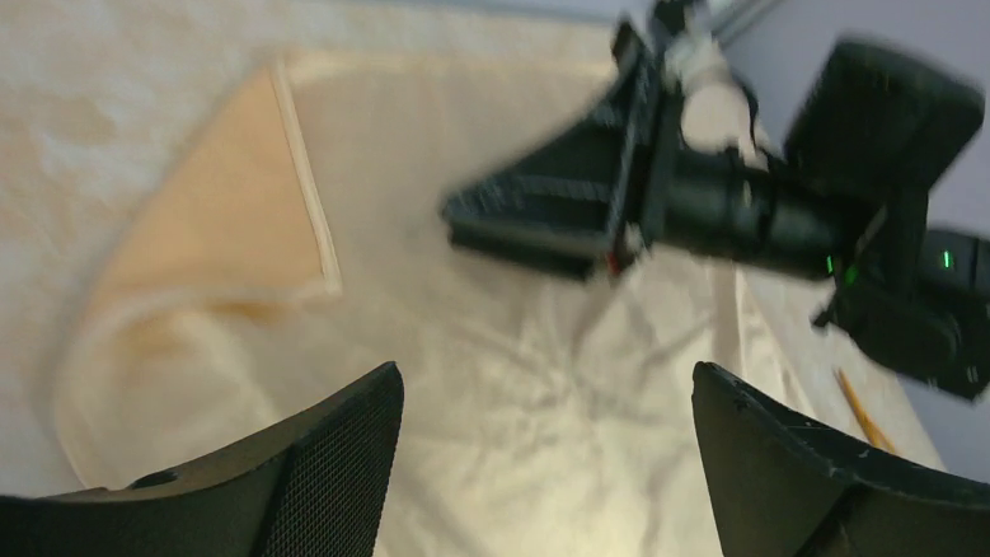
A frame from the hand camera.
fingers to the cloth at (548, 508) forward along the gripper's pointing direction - 2.9 cm
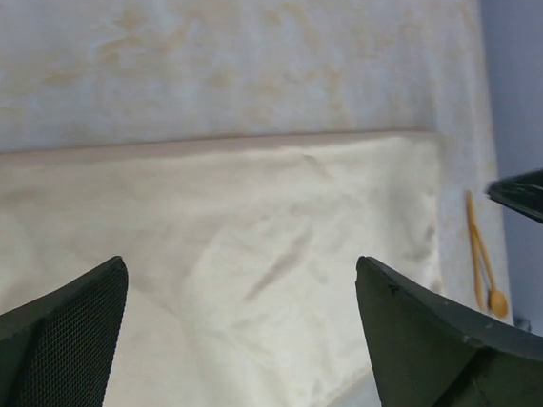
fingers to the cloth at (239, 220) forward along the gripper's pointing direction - 11.5 cm
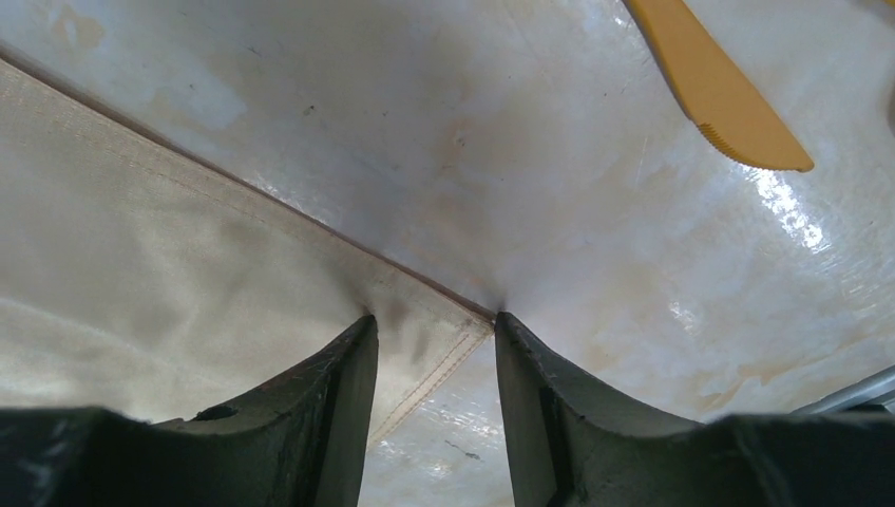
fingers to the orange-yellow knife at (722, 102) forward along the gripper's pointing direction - 1.7 cm
